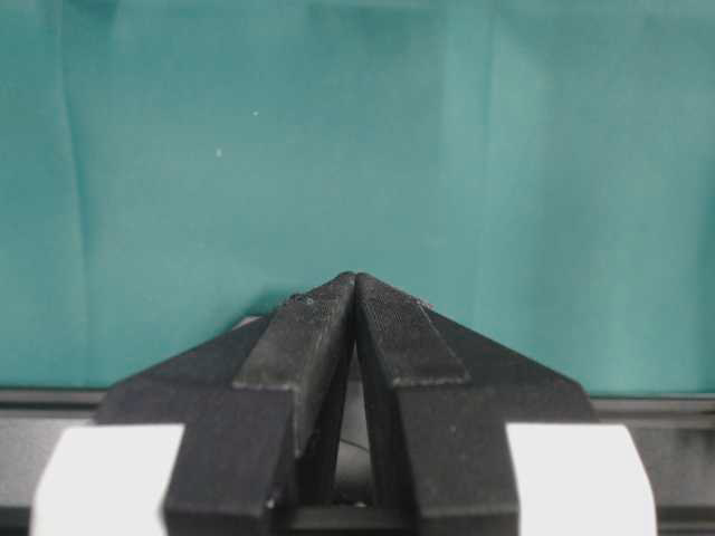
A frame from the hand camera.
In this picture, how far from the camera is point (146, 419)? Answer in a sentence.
Point (146, 419) lies at roughly 5.7 centimeters from the camera.
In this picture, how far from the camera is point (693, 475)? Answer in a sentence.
Point (693, 475) lies at roughly 41.8 centimeters from the camera.
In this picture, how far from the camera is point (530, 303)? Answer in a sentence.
Point (530, 303) lies at roughly 40.5 centimeters from the camera.
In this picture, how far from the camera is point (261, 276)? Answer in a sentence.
Point (261, 276) lies at roughly 39.6 centimeters from the camera.
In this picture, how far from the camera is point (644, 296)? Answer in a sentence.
Point (644, 296) lies at roughly 41.0 centimeters from the camera.
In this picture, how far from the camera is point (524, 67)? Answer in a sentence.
Point (524, 67) lies at roughly 40.1 centimeters from the camera.
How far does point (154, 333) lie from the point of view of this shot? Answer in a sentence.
From the lens, point (154, 333) is about 39.7 centimeters away.
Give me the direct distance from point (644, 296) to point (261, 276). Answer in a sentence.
Going straight from point (644, 296) to point (261, 276) covers 22.0 centimeters.
